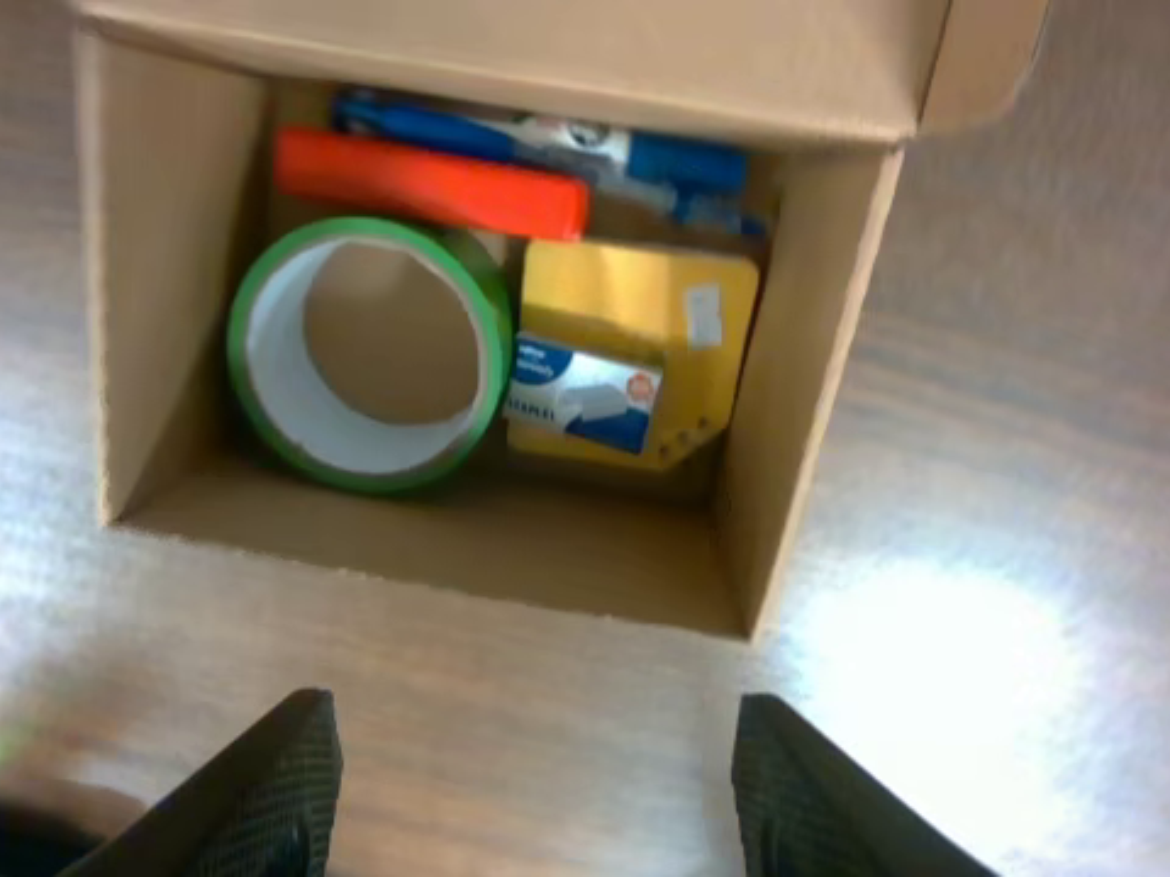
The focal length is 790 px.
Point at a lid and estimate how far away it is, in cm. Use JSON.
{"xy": [798, 69], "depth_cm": 17.0}
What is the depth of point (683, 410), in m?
0.28
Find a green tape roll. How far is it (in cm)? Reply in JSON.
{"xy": [364, 454], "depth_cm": 27.9}
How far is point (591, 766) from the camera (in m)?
0.36
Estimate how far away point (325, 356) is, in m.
0.30
